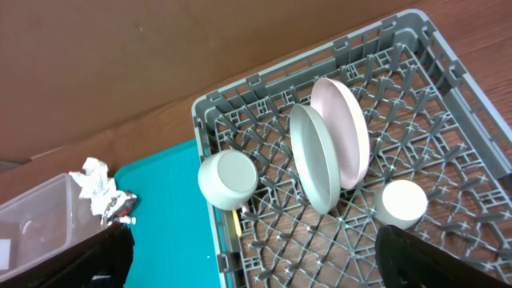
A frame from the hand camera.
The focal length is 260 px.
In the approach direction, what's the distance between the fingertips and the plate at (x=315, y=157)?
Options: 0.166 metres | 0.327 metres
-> 0.327 metres
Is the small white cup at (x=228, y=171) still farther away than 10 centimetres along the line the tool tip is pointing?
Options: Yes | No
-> Yes
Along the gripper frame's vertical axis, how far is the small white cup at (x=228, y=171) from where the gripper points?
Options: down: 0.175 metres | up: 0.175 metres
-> down: 0.175 metres
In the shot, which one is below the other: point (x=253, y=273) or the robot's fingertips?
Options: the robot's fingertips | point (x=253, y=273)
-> point (x=253, y=273)
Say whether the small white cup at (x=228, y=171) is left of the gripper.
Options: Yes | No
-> Yes
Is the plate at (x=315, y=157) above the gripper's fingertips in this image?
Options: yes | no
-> yes
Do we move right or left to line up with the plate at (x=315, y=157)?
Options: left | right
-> right
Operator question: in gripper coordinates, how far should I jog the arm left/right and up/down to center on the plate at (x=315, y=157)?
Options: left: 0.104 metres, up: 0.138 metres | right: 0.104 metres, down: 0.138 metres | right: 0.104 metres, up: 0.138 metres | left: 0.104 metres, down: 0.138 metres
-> right: 0.104 metres, down: 0.138 metres
